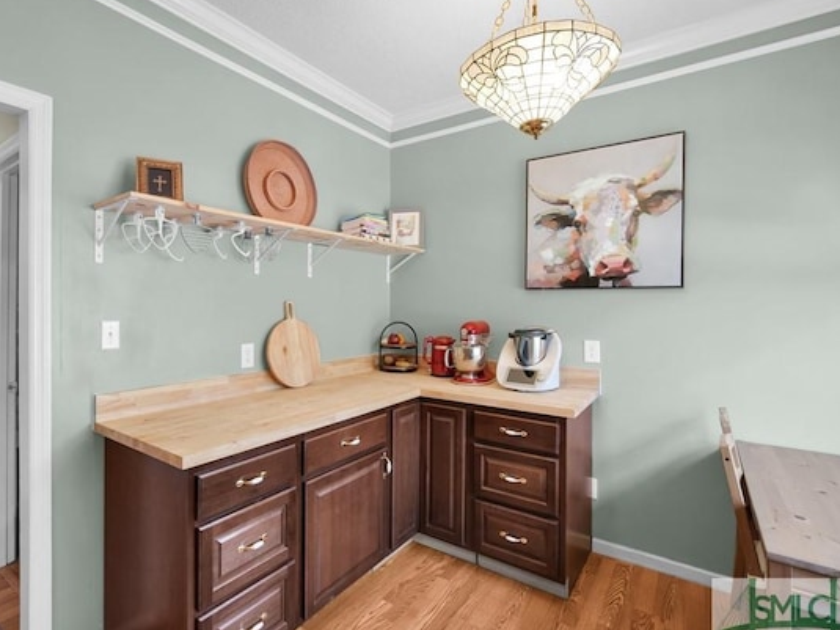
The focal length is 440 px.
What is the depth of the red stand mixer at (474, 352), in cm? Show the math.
Edges: (469, 321), (472, 383)
Real size ≈ 35.2 cm
Size in pixels = sqrt((472 - 469)^2 + (383 - 321)^2) = 62 px
Distance = focal length * real size / size in pixels = 440 * 35.2 / 62 = 249.8 cm
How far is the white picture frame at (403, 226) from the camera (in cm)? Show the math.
Edges: (405, 210), (405, 246)
Real size ≈ 24.3 cm
Size in pixels = 246 - 210 = 36 px
Distance = focal length * real size / size in pixels = 440 * 24.3 / 36 = 297.0 cm
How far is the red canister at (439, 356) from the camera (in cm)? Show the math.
Edges: (441, 335), (441, 377)
Real size ≈ 25.3 cm
Size in pixels = 377 - 335 = 42 px
Distance = focal length * real size / size in pixels = 440 * 25.3 / 42 = 265.0 cm
